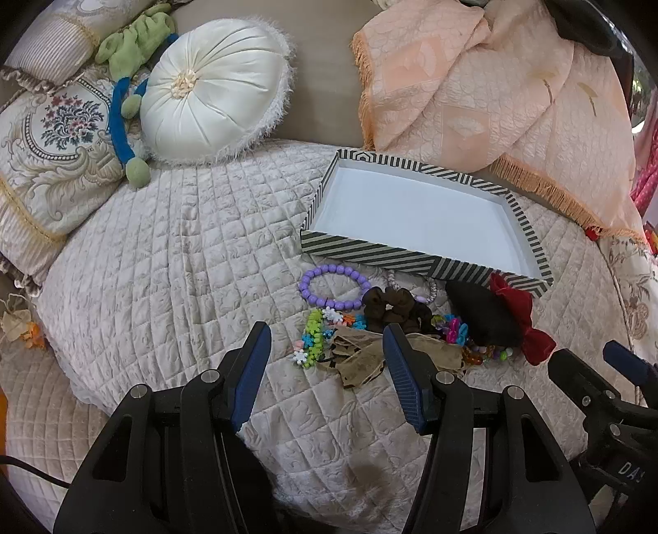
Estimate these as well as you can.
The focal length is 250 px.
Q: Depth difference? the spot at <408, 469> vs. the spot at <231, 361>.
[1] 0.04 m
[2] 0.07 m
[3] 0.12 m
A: [2] 0.07 m
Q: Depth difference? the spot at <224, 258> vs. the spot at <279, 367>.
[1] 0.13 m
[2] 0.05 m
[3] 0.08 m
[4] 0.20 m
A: [3] 0.08 m
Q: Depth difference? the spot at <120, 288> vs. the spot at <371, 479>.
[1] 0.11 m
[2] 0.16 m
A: [1] 0.11 m
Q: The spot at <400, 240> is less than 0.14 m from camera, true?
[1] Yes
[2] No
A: [2] No
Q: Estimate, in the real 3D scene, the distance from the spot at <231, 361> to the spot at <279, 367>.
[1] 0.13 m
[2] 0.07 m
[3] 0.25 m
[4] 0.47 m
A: [1] 0.13 m
